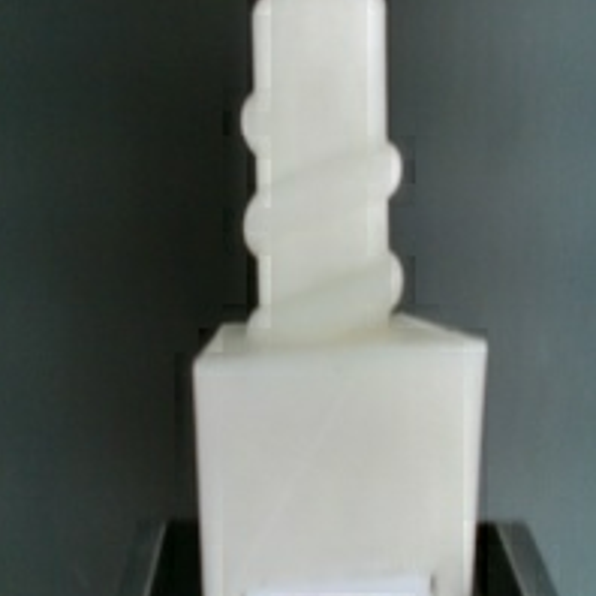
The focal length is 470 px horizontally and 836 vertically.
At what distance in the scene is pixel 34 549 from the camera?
12.4 centimetres

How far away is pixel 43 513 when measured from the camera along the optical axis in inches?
4.85

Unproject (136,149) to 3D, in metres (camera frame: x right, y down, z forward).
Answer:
(-0.038, -0.020, 0.113)

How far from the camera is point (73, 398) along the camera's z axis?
121mm

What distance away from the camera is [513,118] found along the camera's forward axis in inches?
4.64

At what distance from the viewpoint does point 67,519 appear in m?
0.124

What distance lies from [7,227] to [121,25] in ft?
0.126

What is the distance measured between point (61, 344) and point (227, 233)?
4.4 cm

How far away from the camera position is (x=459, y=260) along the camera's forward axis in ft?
0.401

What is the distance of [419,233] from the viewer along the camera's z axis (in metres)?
0.120

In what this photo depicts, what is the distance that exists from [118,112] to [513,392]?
10.9 centimetres

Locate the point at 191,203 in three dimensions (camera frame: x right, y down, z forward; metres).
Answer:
(-0.026, -0.013, 0.116)

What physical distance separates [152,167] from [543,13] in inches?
3.79

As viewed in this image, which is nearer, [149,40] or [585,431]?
[149,40]

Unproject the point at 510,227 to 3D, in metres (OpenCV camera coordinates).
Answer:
(0.055, -0.010, 0.122)

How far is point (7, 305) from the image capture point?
0.116m

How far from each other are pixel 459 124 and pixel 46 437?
4.41 inches

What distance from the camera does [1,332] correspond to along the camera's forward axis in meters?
0.117

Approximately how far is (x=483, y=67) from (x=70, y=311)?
0.106m
